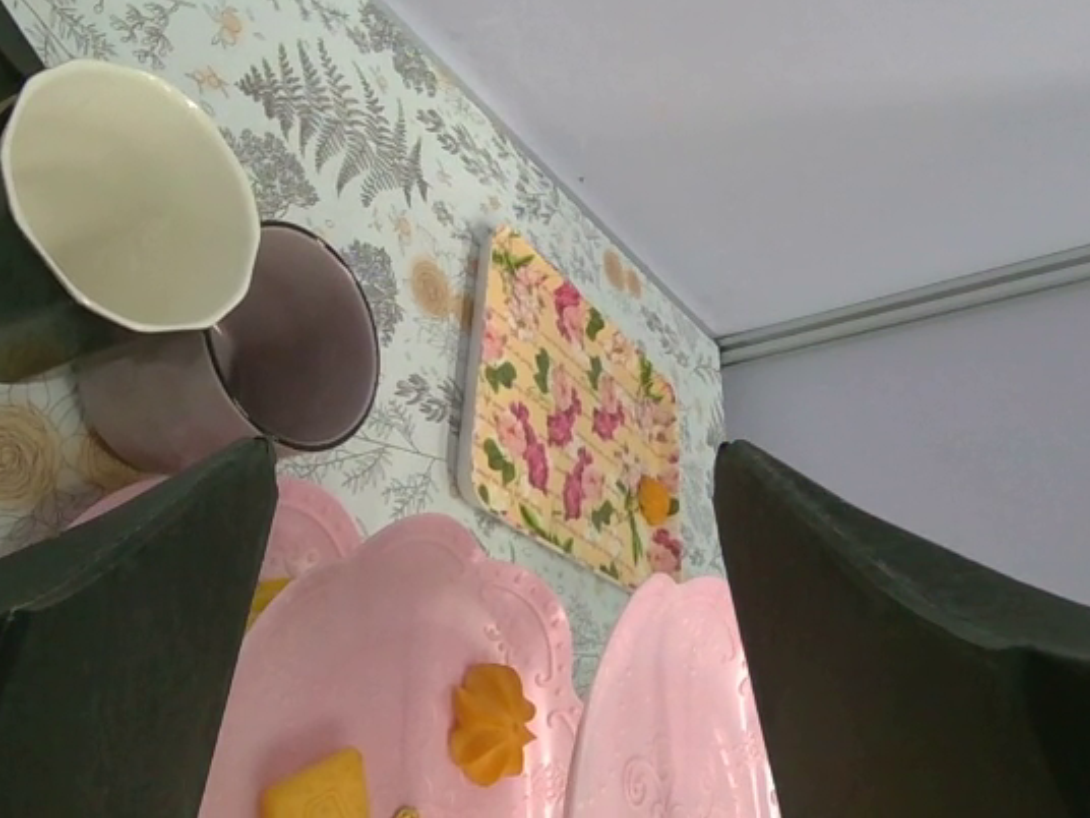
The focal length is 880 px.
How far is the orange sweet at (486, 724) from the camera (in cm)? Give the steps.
Physical span ≈ 2.7 cm
Endpoints: (455, 722), (526, 728)
Apparent span = √((526 - 455)² + (728 - 722)²) = 71 px
Distance from the camera = focal length × physical span / apparent span = 880 × 2.7 / 71 = 33.5 cm
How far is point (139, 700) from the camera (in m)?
0.093
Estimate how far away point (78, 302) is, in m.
0.231
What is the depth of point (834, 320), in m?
0.983
